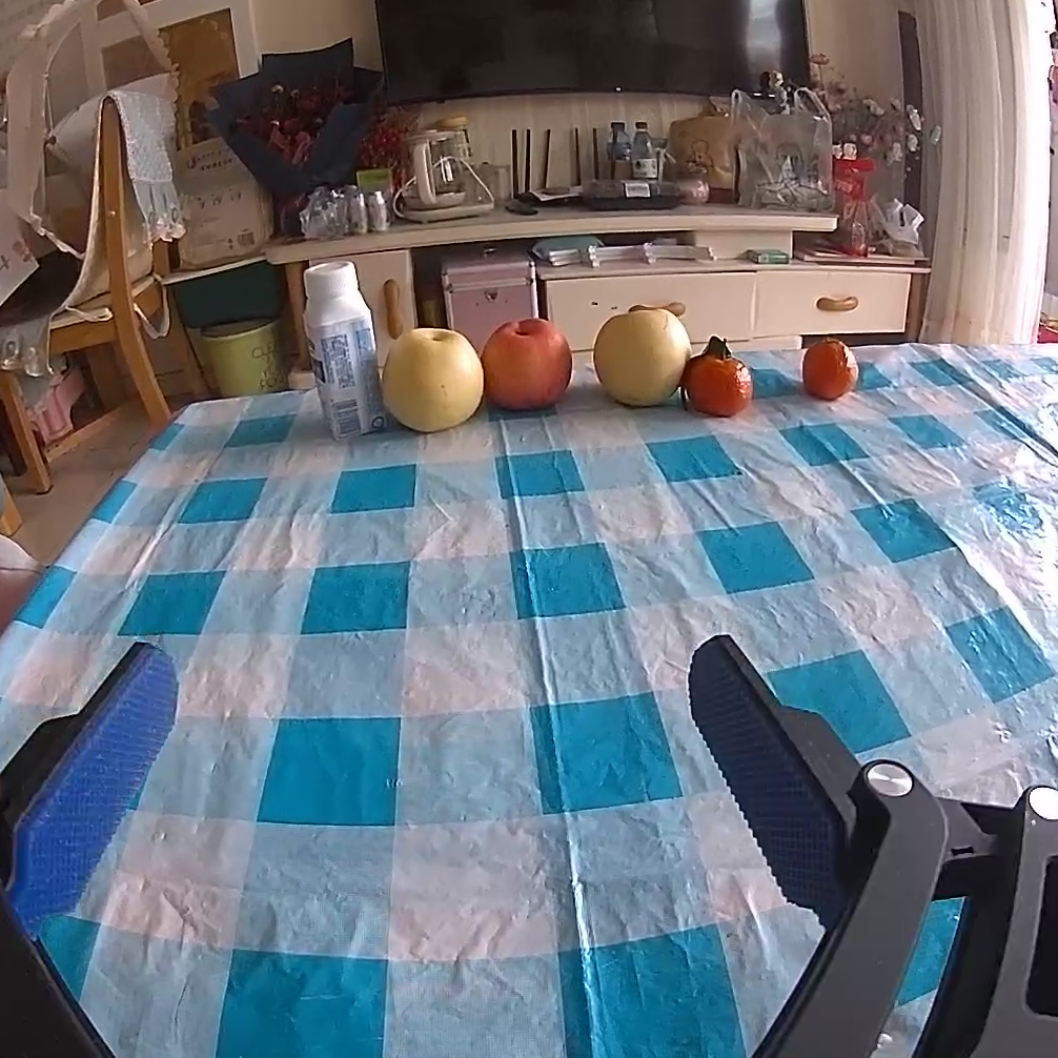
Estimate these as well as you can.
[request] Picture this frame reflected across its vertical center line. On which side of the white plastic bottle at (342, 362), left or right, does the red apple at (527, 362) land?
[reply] left
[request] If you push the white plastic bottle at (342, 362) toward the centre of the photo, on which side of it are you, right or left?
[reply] left
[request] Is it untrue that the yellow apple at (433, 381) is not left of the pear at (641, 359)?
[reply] yes
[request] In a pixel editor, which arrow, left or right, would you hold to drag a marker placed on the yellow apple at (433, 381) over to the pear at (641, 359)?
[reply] right
